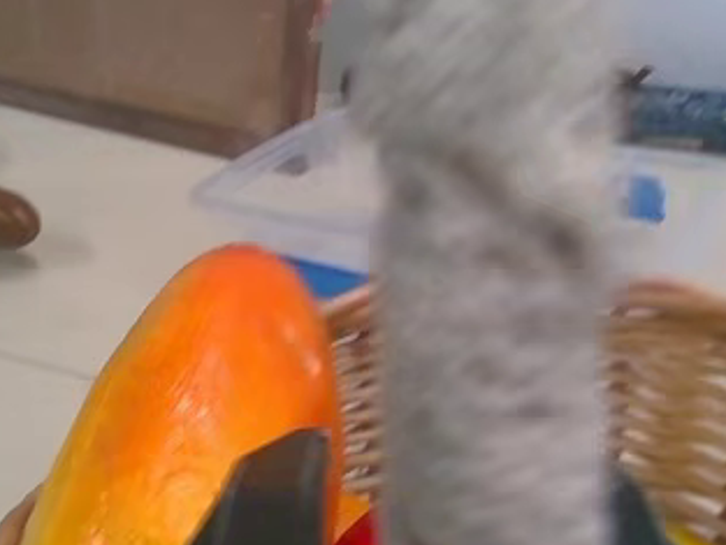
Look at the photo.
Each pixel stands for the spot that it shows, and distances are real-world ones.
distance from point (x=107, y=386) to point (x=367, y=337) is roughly 7.8 cm
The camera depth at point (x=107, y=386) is 14.6 cm.
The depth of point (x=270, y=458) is 9.1 cm.
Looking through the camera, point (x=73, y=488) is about 13.1 cm away.
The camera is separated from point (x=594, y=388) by 6.7 cm.
